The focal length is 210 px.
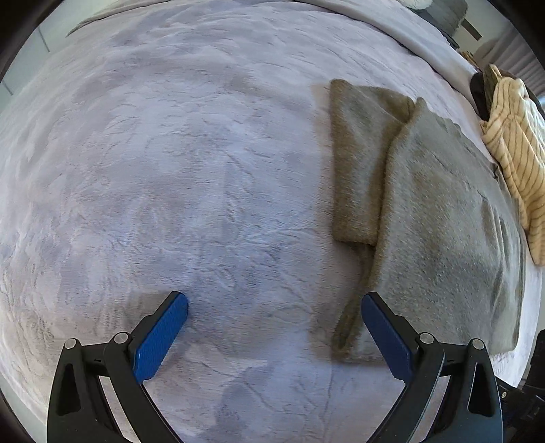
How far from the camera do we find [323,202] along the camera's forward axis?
0.148 m

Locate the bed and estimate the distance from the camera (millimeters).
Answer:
[170, 170], 132 millimeters

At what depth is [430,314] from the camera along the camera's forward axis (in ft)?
0.444

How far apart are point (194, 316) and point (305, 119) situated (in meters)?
0.172

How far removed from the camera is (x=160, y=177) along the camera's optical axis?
0.130m

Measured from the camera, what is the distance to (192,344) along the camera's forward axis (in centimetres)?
11.5

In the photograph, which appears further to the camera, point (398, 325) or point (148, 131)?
point (148, 131)

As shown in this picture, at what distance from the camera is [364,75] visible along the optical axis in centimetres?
18.5

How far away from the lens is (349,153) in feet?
0.497

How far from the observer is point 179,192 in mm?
131

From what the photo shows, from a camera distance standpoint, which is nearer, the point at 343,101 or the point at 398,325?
the point at 398,325

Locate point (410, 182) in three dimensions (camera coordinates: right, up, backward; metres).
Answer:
(0.122, 0.042, -0.154)

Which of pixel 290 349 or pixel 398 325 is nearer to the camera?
pixel 398 325

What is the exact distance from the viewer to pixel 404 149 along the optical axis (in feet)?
0.527

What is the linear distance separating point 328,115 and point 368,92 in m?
0.072

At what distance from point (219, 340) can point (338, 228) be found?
0.110 m

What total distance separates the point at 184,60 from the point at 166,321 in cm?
23.9

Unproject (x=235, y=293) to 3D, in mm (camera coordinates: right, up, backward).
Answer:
(-24, -40, -127)
